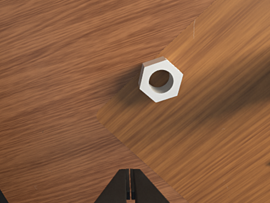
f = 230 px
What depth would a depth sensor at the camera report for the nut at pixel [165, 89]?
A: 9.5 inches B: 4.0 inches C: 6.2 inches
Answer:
A: 9.5 inches
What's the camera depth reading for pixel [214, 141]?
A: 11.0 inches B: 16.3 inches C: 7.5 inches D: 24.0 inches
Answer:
A: 11.0 inches
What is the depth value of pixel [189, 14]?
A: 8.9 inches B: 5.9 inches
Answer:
A: 8.9 inches
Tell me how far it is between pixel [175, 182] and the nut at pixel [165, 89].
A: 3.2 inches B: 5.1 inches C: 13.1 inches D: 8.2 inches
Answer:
B: 5.1 inches
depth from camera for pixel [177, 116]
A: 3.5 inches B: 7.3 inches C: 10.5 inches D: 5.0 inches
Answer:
C: 10.5 inches
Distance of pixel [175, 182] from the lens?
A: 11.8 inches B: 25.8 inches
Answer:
A: 11.8 inches
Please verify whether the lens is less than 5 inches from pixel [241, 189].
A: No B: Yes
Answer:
A: No
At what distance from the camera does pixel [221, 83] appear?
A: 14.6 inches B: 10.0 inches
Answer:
B: 10.0 inches
